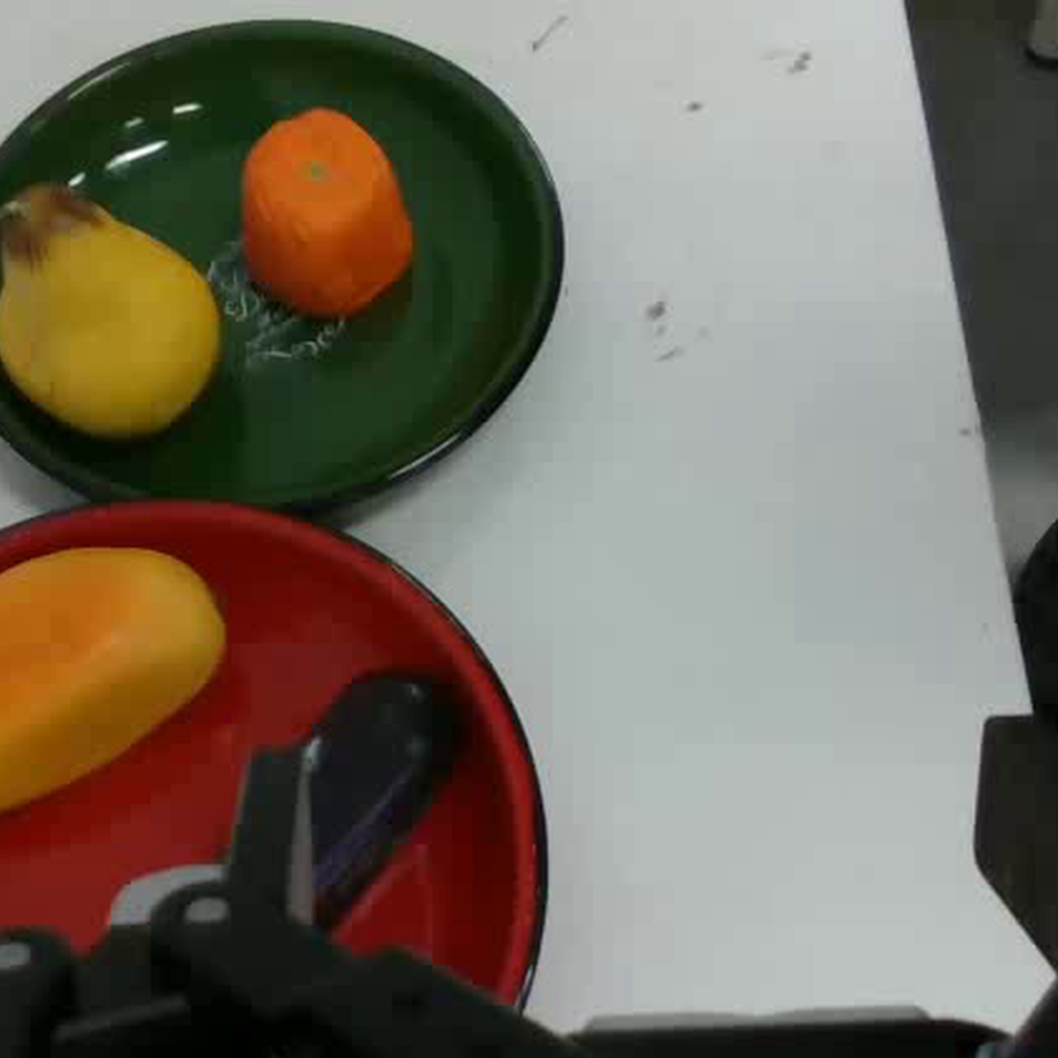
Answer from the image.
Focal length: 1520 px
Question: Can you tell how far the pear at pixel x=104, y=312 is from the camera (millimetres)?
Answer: I'd say 493 millimetres.

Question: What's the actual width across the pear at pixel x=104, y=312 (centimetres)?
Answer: My estimate is 7.6 centimetres.

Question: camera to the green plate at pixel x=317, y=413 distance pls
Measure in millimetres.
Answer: That's 547 millimetres.

